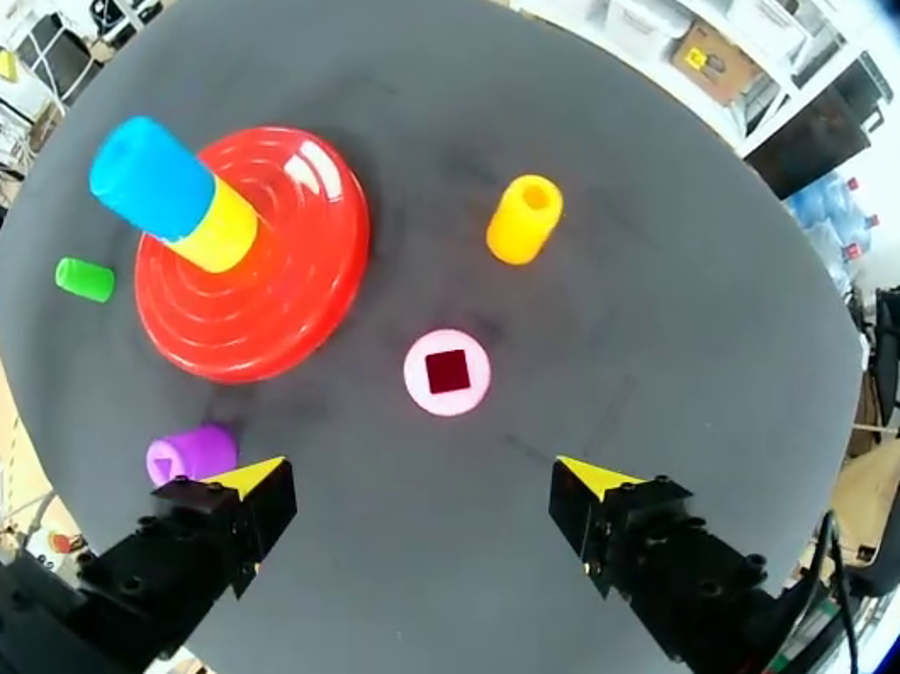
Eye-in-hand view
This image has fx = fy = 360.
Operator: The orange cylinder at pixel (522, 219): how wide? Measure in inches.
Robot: 1.2 inches
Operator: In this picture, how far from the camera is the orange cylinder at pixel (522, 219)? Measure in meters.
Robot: 0.160 meters
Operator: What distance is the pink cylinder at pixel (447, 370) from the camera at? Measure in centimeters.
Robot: 15.0 centimeters
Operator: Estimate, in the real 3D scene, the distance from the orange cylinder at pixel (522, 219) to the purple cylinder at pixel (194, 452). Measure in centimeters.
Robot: 20.7 centimeters
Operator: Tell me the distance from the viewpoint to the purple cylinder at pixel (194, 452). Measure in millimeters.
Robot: 155 millimeters
